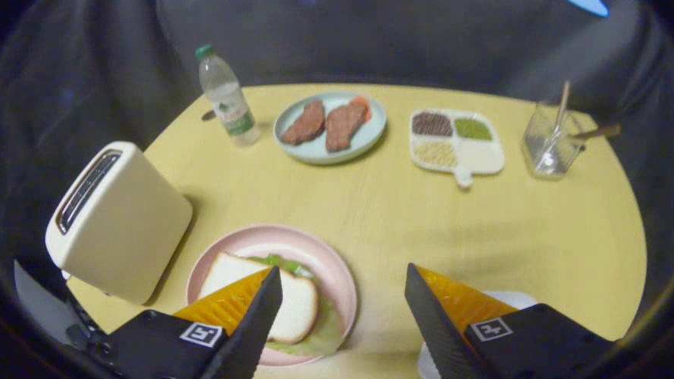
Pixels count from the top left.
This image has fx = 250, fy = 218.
What's the depth of the pink plate at (332, 272) in this frame (cm)? Leave out the unit.

27.4

Compare point (482, 89) with point (492, 263): which one is closer to the camera?

point (492, 263)

Please give distance of point (443, 77) from the pink plate at (332, 272). Answer in cm. Leave out the unit.

59.9

What's the z-distance of point (443, 77) from the camera (cm)? Leave out the unit.

55.8

